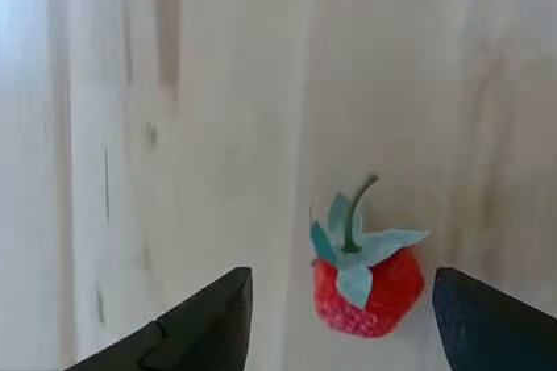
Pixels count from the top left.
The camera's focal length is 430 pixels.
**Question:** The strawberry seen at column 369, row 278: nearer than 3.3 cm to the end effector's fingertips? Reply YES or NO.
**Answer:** YES

